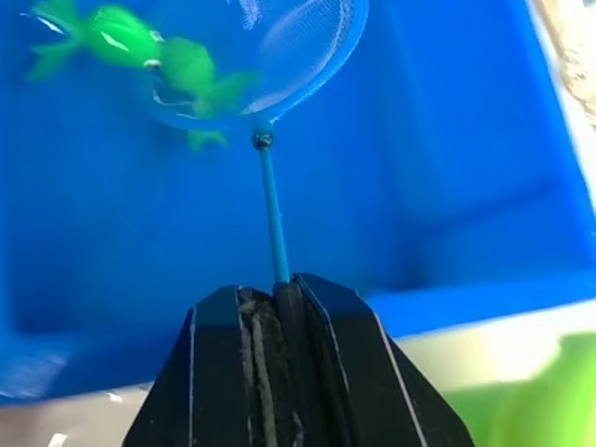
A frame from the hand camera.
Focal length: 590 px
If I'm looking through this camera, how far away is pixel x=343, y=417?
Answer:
61 mm
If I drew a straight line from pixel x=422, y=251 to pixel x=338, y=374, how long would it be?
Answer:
175 mm
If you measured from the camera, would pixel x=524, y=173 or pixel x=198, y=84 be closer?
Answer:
pixel x=198, y=84
